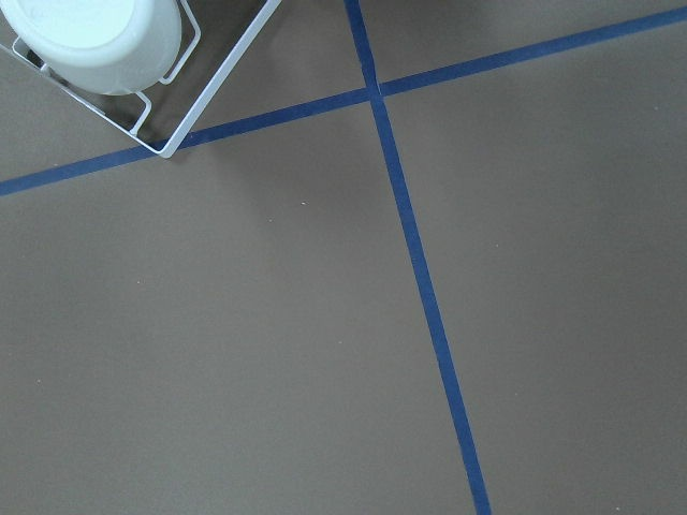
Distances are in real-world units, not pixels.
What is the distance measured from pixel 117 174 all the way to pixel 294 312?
0.516 feet

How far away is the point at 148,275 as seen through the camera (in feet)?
1.14

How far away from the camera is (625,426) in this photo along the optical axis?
1.119 feet

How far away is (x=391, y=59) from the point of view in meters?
0.35

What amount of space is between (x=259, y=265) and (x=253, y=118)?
0.337ft

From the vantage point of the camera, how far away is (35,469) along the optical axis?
345 mm

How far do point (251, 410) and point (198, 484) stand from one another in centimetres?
6.3

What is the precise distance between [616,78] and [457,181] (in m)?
0.13

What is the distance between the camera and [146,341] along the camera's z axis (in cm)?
34.6

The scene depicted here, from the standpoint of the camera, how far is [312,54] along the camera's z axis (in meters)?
0.35

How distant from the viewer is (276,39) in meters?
0.35

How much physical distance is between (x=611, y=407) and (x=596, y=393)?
1.4 centimetres

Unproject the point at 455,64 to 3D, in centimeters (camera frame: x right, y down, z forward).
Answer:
(7.8, -13.6, 34.8)

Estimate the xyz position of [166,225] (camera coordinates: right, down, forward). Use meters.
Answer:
(-0.123, -0.024, 0.348)

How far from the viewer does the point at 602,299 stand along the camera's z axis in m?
0.34

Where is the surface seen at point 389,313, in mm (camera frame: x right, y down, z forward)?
(31, 37, 345)

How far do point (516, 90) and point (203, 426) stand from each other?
1.044 ft

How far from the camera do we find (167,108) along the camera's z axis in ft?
1.14
